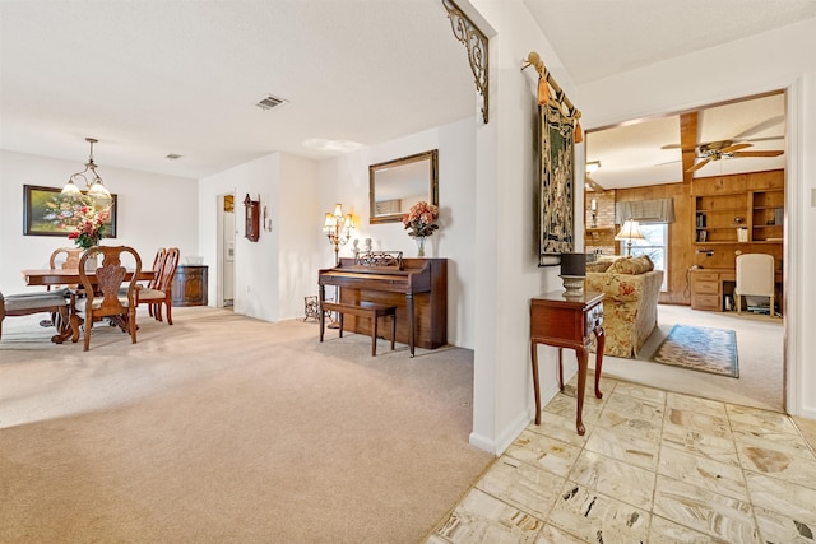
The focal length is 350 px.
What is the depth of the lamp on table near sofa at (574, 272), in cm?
201.0
